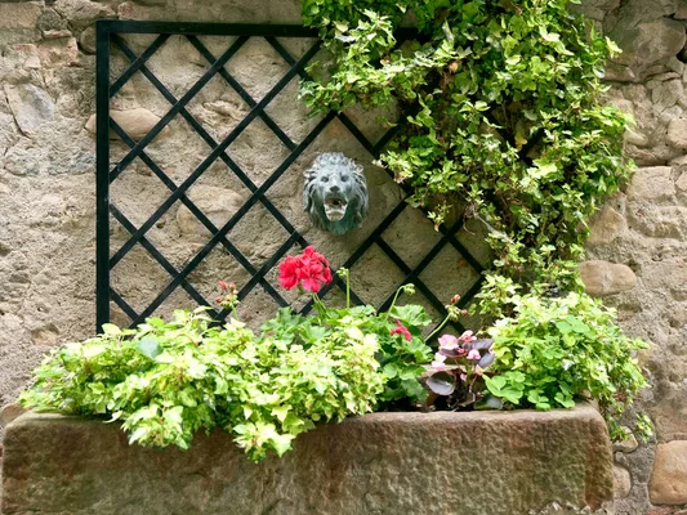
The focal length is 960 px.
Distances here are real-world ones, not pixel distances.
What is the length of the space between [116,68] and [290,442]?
5.09 feet

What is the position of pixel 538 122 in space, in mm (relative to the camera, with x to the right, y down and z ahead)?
(661, -458, 3260)

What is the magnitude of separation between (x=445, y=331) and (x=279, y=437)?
1.18m

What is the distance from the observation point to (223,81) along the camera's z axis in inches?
130

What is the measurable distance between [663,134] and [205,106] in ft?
5.25

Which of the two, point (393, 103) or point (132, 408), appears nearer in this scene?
point (132, 408)

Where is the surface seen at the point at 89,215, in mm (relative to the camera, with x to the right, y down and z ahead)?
(-859, -142, 3257)

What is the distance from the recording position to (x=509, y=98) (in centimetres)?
330

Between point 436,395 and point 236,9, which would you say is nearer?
point 436,395

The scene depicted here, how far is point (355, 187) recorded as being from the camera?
10.3ft

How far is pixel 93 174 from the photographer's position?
3273 mm

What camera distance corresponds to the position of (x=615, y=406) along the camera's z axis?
306 cm

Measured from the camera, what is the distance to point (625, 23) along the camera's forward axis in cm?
339

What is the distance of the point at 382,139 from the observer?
327 cm

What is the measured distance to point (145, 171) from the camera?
3.28 m

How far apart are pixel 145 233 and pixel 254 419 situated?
1.14 meters

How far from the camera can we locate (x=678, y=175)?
11.1 feet

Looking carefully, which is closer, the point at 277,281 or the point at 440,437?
the point at 440,437

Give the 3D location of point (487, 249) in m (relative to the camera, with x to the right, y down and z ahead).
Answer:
(0.50, -0.03, 3.34)

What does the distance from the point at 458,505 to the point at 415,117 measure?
135 centimetres

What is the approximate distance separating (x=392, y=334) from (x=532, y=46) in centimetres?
116
